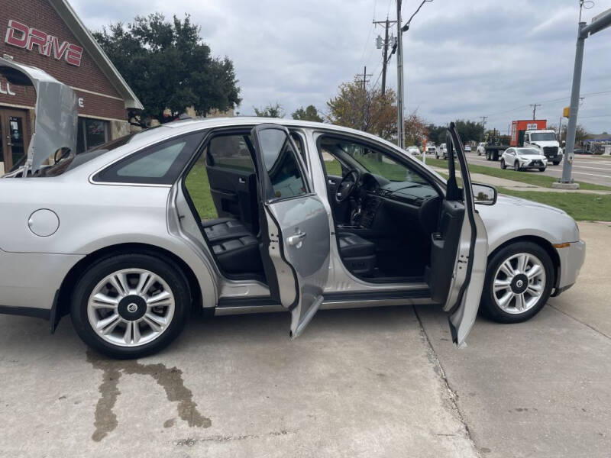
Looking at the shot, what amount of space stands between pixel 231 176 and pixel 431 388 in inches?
99.5

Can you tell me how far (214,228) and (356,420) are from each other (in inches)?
91.1

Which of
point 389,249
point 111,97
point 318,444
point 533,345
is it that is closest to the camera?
point 318,444

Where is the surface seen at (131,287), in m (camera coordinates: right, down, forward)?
(-1.12, 0.38, 3.21)

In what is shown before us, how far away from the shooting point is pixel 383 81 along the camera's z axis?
3569cm

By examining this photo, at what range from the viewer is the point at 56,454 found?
2.37 m

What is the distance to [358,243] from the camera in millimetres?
4016

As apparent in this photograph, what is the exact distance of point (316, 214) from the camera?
134 inches

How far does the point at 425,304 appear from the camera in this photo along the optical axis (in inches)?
177

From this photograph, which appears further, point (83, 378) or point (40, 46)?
point (40, 46)

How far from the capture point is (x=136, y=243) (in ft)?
10.5

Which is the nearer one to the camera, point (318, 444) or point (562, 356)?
point (318, 444)

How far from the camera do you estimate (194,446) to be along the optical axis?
8.03ft

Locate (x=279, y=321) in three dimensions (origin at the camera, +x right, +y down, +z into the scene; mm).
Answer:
(-216, 760, 4066)

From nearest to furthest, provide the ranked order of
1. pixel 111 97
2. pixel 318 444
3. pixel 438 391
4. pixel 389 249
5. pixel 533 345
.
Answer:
1. pixel 318 444
2. pixel 438 391
3. pixel 533 345
4. pixel 389 249
5. pixel 111 97

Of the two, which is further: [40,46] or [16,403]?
[40,46]

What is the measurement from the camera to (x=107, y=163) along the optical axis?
126 inches

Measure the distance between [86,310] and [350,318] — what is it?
6.70 ft

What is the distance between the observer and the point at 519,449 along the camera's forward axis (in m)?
2.45

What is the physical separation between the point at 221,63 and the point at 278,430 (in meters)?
31.5

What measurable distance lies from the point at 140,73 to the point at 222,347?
95.8ft

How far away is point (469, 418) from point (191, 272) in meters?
1.94

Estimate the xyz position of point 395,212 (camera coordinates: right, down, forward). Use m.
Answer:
(0.80, -0.15, 4.43)
